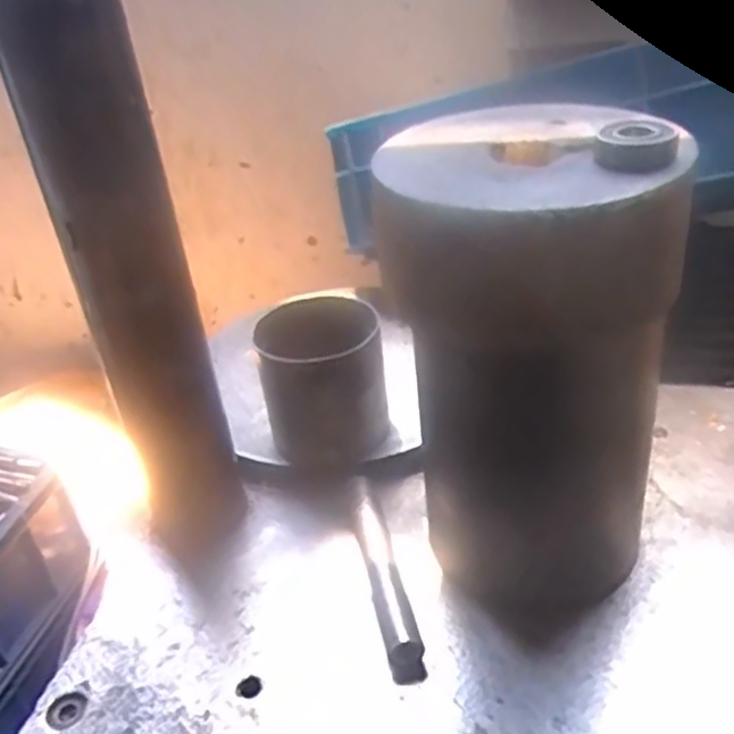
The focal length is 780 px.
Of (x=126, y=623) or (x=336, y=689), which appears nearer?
(x=336, y=689)

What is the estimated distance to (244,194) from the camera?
3.419ft

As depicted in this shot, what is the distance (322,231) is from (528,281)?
0.761 metres

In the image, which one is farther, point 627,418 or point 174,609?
point 174,609

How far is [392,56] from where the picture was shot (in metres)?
0.937

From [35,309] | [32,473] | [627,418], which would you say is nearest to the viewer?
[627,418]

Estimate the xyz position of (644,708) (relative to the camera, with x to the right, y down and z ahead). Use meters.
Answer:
(0.141, 0.173, 0.393)

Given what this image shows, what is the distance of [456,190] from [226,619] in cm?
28.8

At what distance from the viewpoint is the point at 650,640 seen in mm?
424

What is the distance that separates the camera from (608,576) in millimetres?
443

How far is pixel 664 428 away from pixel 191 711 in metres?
0.368

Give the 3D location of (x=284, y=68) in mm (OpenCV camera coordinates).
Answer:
(-105, -380, 989)

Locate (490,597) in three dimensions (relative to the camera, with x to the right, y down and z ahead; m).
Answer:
(0.071, 0.133, 0.448)

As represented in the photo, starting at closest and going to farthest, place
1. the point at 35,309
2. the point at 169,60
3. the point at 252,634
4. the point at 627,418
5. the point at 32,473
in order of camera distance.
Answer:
1. the point at 627,418
2. the point at 252,634
3. the point at 32,473
4. the point at 169,60
5. the point at 35,309

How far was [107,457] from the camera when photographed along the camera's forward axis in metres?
1.373

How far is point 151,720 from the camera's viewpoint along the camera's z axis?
16.28 inches

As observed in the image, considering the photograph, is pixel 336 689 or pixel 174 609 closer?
pixel 336 689

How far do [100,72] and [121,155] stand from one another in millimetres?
40

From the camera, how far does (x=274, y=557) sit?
0.503 meters

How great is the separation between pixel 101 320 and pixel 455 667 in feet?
0.916

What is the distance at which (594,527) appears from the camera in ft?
1.371

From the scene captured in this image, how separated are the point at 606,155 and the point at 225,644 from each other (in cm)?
33.4

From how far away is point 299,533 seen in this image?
52.7 cm
